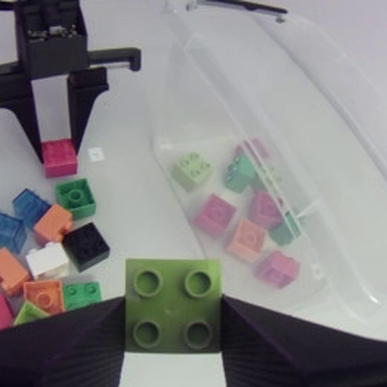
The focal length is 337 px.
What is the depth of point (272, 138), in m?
0.174
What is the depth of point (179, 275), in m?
0.100
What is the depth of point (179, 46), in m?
0.254
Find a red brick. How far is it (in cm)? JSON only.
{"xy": [61, 155], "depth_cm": 30.2}
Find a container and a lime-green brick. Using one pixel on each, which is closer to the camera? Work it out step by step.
Container: at (366, 160), depth ~ 29.2 cm
Lime-green brick: at (171, 306), depth ~ 9.8 cm
Depths: 9.8 < 29.2
Answer: lime-green brick
